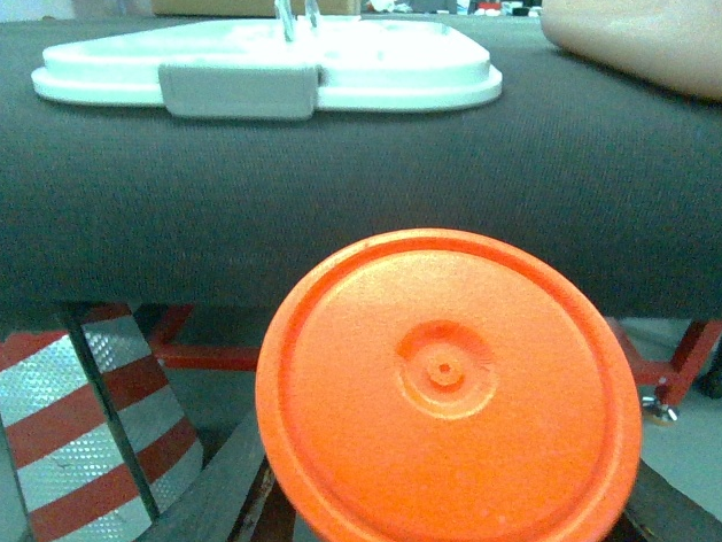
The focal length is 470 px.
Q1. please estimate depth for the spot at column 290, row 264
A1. Maybe 18.0 centimeters.

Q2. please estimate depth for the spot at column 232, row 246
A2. Maybe 17.8 centimeters.

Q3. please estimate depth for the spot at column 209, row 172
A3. Maybe 17.5 centimeters.

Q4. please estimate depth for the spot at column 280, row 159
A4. Maybe 17.7 centimeters.

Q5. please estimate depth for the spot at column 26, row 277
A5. Maybe 18.4 centimeters.

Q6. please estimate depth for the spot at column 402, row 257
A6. Maybe 7.2 centimeters.

